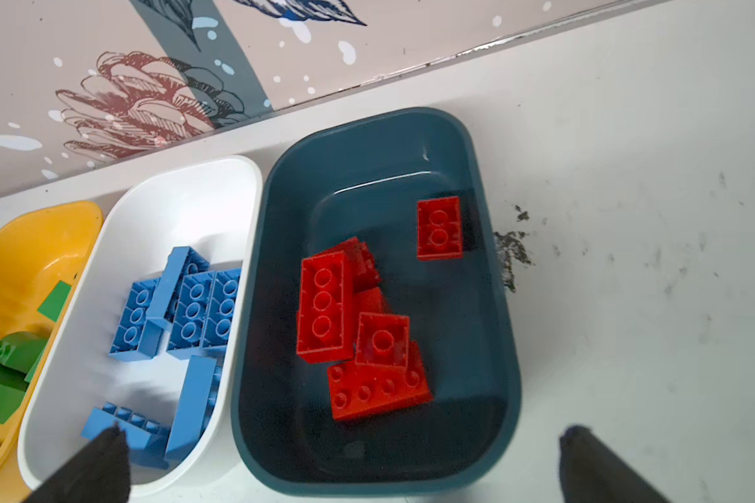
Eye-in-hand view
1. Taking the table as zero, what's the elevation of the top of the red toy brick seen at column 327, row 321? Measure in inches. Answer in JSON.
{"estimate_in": 2.2}
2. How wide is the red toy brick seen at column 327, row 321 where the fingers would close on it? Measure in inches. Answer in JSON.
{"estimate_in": 1.5}
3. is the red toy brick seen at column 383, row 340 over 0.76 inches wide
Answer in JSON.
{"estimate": true}
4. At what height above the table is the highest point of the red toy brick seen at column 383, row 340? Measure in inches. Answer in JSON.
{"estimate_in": 1.9}
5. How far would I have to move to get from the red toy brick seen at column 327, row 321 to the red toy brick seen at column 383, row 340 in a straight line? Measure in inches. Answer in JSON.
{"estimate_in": 1.5}
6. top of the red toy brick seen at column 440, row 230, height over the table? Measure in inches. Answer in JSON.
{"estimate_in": 1.0}
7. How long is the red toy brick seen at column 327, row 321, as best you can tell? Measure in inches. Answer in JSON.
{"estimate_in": 2.7}
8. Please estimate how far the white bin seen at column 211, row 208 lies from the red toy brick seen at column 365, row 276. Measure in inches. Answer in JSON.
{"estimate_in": 7.5}
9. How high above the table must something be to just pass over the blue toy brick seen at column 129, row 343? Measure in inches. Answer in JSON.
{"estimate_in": 1.0}
